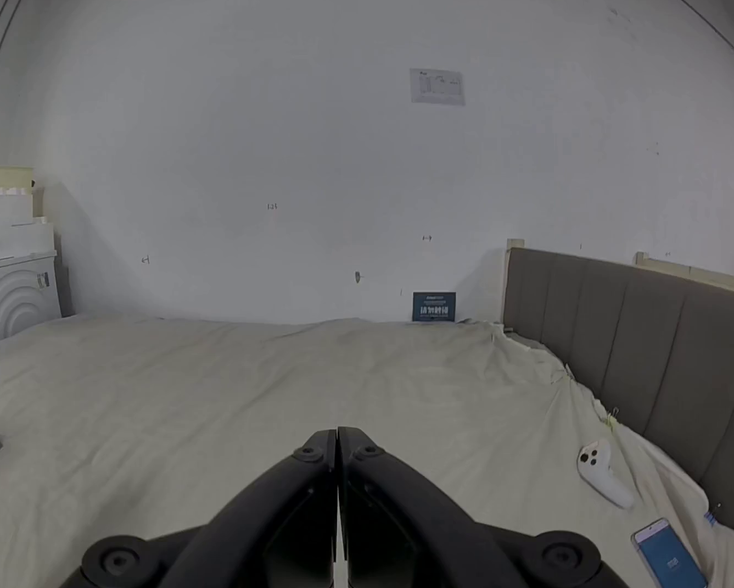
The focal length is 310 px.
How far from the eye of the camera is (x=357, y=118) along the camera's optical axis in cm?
110.7

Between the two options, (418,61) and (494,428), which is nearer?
(494,428)

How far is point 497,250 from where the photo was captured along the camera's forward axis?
47.73 inches

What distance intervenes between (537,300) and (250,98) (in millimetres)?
1316

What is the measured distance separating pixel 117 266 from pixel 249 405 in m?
1.220

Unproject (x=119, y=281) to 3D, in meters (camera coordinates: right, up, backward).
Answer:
(-1.213, 0.067, -1.217)

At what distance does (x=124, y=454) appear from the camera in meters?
0.374

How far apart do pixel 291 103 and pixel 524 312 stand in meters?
1.175

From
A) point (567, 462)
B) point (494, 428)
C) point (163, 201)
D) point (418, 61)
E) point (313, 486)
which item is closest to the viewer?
point (313, 486)

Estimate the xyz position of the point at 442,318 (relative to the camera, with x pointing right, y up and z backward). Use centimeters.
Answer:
(31.3, -10.0, -126.4)

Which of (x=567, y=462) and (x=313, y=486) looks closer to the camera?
(x=313, y=486)

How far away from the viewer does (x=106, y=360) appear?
691 mm

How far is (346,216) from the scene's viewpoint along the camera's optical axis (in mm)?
1184

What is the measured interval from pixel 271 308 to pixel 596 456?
118.4 centimetres

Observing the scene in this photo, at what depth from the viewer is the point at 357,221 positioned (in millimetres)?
1189

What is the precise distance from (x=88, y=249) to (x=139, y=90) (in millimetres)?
859

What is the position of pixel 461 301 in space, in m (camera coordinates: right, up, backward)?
(0.390, -0.032, -1.253)

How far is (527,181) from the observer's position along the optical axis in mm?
1157

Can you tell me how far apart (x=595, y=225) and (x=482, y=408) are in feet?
3.835

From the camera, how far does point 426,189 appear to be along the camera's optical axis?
116.7 cm

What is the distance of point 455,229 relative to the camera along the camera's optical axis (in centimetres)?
119.7

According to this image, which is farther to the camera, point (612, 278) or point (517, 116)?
point (517, 116)

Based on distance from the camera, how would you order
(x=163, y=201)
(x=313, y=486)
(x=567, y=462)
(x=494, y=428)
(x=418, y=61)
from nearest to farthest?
(x=313, y=486)
(x=567, y=462)
(x=494, y=428)
(x=418, y=61)
(x=163, y=201)
